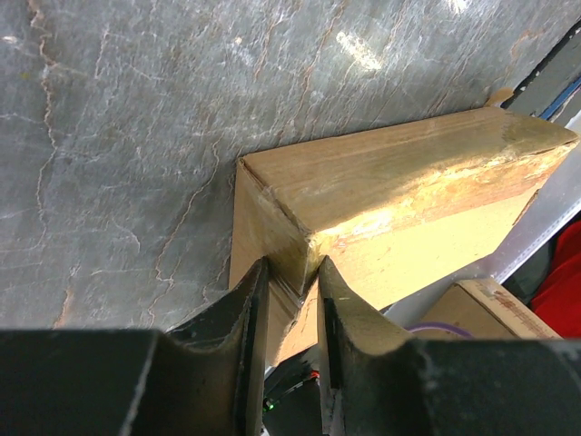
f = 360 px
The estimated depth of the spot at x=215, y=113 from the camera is 12.3cm.
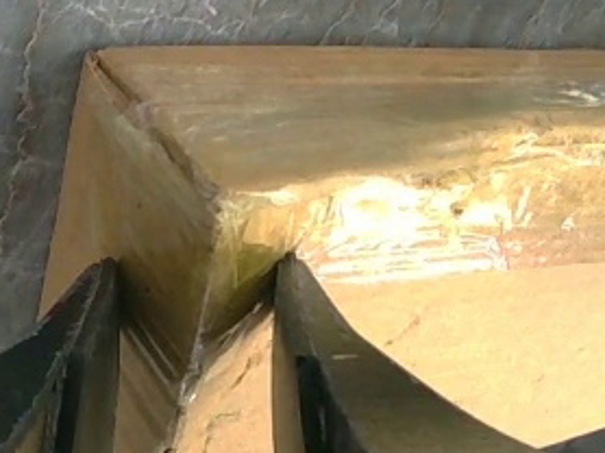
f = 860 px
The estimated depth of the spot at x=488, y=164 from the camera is 14.9cm.
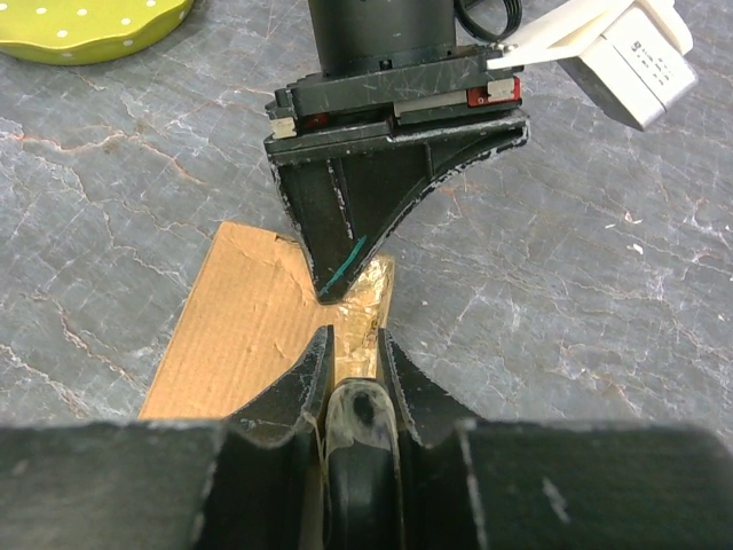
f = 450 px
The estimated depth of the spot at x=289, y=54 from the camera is 36.5cm.
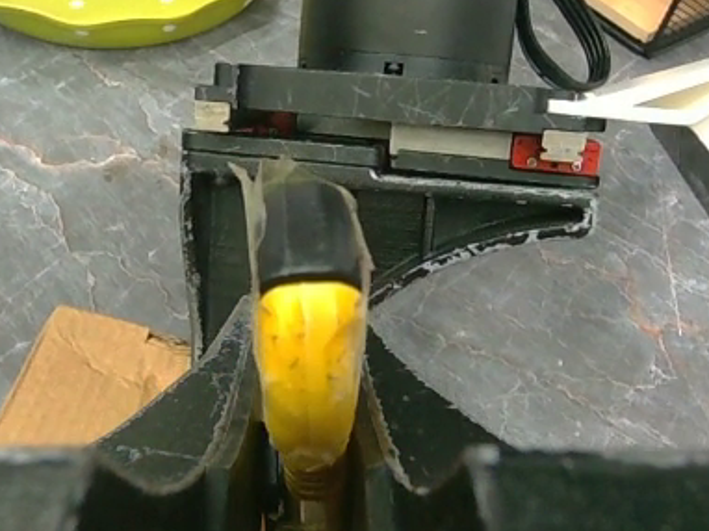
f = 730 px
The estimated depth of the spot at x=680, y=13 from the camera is 41.0cm.
